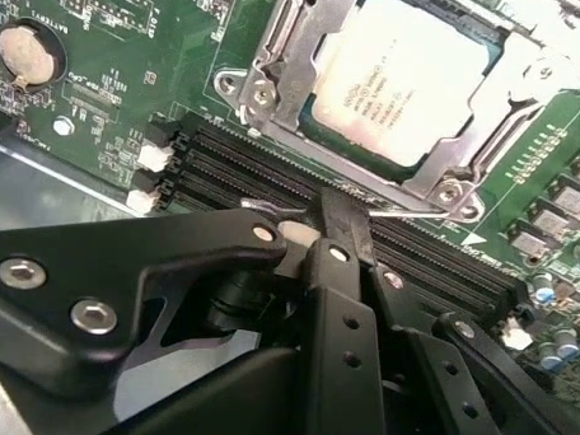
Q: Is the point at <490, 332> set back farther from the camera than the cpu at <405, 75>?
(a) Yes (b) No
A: a
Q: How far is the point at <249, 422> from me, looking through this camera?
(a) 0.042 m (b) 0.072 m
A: b
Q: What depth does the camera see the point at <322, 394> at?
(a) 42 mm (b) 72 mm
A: b
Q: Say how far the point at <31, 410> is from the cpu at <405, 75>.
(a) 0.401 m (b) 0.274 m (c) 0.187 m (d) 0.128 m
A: d
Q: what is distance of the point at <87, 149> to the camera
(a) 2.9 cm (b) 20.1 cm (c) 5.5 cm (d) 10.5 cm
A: b
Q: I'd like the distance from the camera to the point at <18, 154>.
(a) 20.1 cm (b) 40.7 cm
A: a
